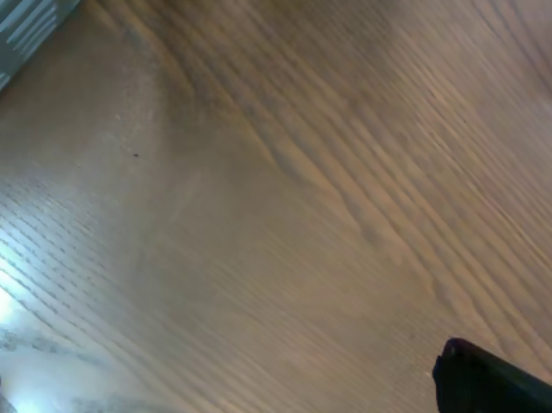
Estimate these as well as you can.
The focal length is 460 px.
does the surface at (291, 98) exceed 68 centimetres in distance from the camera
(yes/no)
no
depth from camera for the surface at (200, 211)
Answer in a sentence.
I'd estimate 30.9 centimetres.
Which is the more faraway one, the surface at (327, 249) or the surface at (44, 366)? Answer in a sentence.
The surface at (327, 249) is further.
